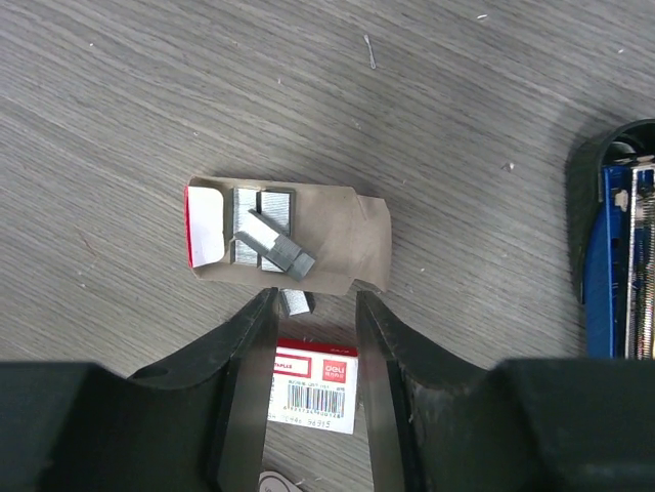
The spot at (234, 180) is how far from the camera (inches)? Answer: 6.6 inches
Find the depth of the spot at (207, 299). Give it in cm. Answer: 19.3 centimetres
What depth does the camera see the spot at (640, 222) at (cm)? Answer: 12.5 centimetres
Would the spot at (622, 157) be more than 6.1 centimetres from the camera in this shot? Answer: Yep
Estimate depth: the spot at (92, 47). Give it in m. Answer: 0.170 metres
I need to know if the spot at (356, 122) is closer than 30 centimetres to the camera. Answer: Yep
